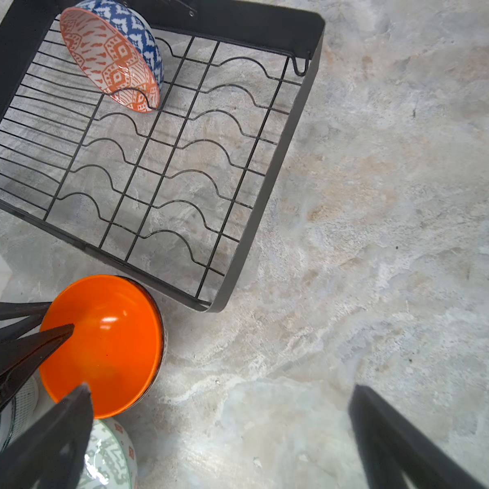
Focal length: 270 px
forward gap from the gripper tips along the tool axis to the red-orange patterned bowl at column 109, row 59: 34.2 centimeters
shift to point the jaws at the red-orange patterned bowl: Left 13.6 centimeters; up 12.7 centimeters
